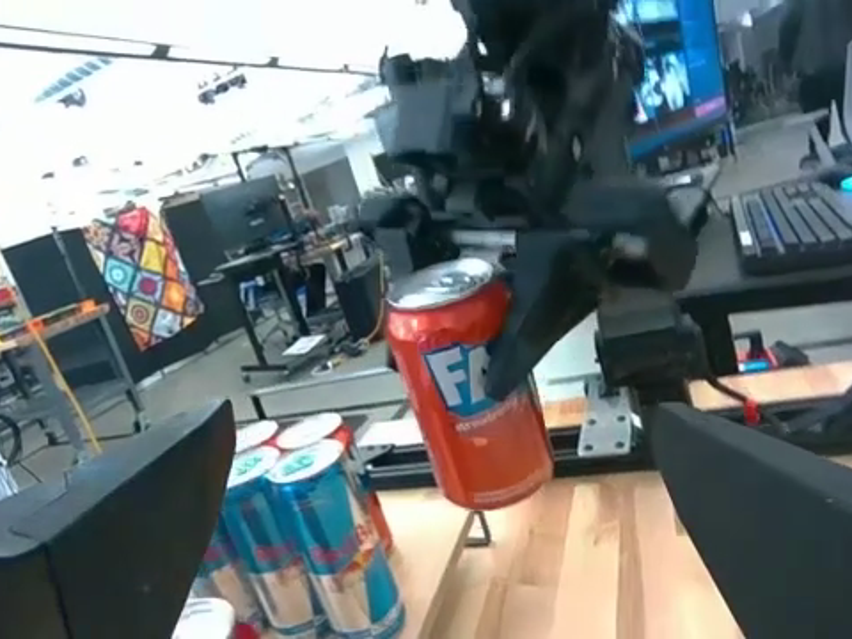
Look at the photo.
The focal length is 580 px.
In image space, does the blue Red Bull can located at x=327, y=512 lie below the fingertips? Yes.
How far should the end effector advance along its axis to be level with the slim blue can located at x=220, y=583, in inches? 9.1 in.
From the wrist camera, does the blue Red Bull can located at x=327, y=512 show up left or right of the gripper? Left.
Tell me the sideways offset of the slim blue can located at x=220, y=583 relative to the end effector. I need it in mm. Left by 137 mm.
